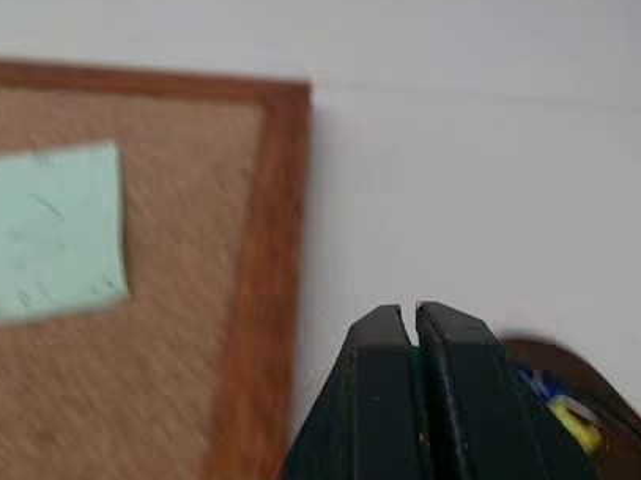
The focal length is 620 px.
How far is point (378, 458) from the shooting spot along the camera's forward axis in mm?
62

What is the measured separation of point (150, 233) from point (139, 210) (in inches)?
0.49

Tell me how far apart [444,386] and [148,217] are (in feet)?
0.487

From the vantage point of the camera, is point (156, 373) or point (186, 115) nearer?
point (156, 373)

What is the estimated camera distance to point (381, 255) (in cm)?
20.8

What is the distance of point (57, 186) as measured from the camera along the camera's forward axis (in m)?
0.209

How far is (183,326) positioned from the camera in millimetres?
169

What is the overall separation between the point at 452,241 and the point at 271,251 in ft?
0.221

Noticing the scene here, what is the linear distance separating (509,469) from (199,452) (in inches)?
3.84

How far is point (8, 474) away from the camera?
0.136m

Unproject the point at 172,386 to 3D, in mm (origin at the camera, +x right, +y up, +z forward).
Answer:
(-37, -37, 155)

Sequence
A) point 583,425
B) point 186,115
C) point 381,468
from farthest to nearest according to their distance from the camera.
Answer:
point 186,115 > point 583,425 > point 381,468

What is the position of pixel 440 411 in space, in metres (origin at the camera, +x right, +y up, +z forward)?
(0.014, -0.020, 0.072)

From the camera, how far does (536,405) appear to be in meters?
0.070

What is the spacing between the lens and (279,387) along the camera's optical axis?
0.501ft

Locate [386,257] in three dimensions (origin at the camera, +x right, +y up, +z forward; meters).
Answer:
(0.022, -0.006, 0.208)

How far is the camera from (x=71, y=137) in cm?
23.1

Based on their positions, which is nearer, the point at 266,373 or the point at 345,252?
the point at 266,373

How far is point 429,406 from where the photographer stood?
0.077m

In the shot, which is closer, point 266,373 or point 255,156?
point 266,373

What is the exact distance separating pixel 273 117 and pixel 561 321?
13.2 cm

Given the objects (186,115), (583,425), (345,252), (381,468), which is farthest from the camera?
(186,115)

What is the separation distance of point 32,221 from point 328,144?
0.116 meters
